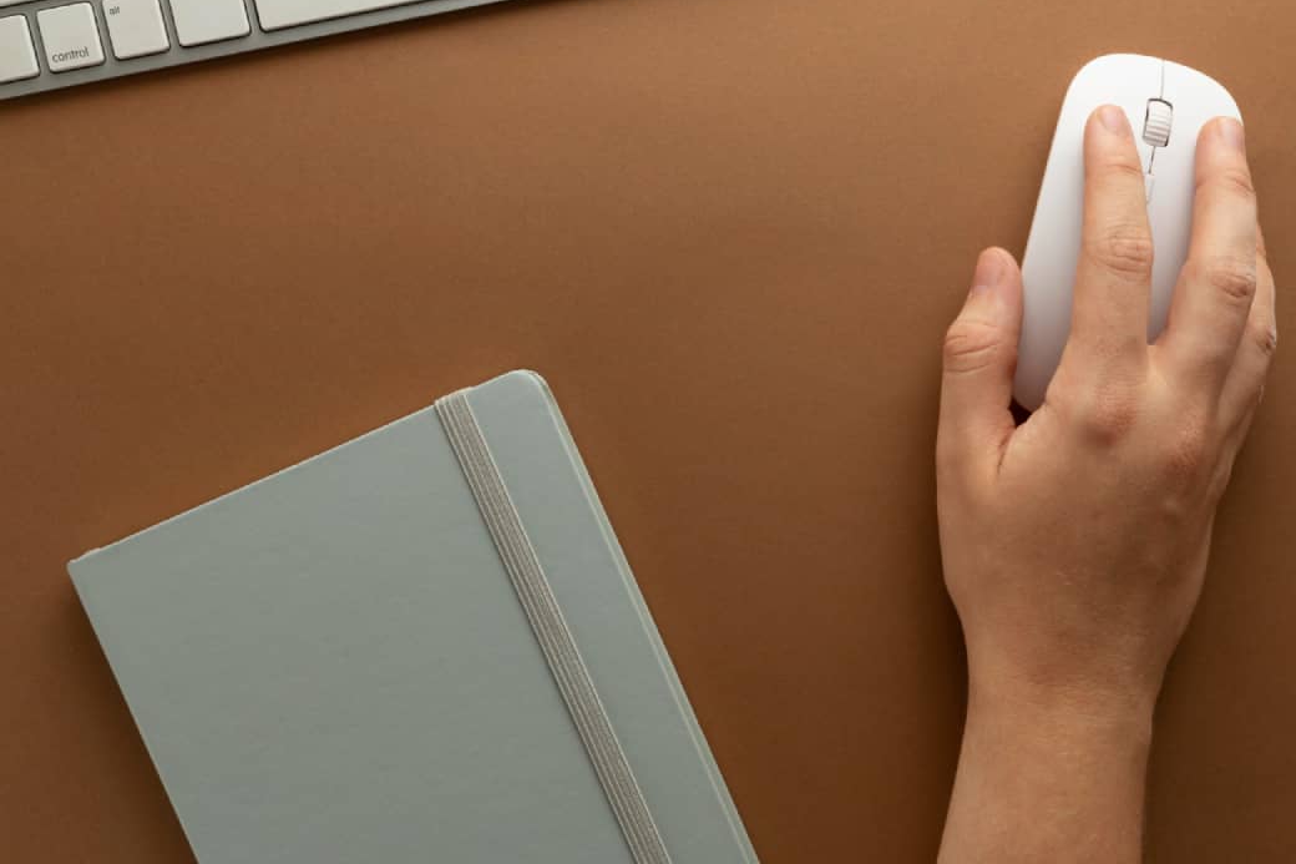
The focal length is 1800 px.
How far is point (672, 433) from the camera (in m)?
0.547
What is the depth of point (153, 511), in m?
0.544
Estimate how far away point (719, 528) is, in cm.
54.8
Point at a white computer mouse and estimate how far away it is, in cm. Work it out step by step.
Pixel: (1061, 195)
Edge pixels: (1018, 400), (1172, 62)
Size in the image = √((1172 - 1018)² + (400 - 62)²) = 371 px
Physical size ≈ 10.9 cm
Distance = focal length · physical size / size in the image = 1800 · 10.9 / 371 = 52.9 cm
